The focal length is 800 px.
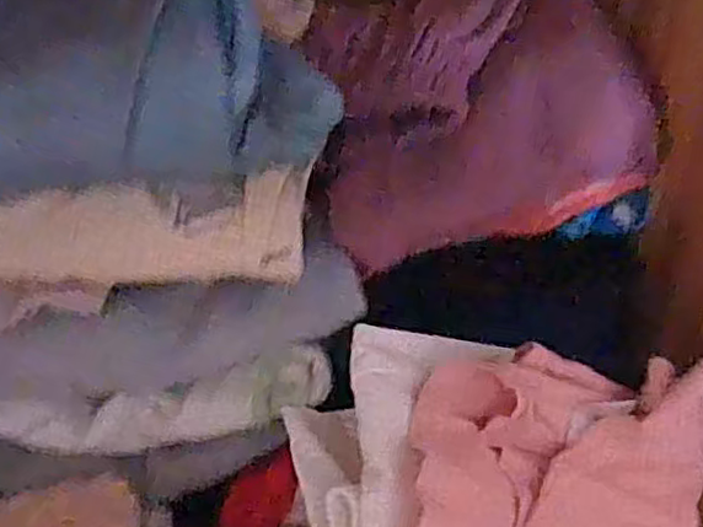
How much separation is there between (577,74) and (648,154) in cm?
6.6

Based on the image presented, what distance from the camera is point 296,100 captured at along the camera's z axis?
41.5 centimetres

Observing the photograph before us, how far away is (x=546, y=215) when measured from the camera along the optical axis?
493mm

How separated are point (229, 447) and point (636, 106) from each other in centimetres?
33.2

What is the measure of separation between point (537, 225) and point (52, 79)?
292 mm

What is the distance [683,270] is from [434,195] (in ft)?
0.506

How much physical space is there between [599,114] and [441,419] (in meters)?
0.224

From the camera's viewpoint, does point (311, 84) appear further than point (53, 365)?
No

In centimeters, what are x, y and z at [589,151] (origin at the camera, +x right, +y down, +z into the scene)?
(14.6, -6.9, 48.1)

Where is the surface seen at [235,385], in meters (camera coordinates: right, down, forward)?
(-0.070, 0.074, 0.493)

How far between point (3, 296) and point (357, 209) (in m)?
0.197

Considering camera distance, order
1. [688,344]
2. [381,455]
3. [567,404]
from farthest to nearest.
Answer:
1. [688,344]
2. [567,404]
3. [381,455]

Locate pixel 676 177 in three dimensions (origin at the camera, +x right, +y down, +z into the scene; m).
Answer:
(0.190, -0.050, 0.454)

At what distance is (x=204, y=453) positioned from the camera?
0.521m

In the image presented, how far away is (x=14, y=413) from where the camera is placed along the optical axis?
0.503 meters

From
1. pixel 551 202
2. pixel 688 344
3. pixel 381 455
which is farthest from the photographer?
pixel 551 202

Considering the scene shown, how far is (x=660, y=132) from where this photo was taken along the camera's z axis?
1.526 feet

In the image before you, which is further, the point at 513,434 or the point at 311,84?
the point at 311,84

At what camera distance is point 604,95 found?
0.472 metres

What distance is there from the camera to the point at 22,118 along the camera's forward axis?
0.450 meters

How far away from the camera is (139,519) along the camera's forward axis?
1.600 ft

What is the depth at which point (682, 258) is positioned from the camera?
1.493ft
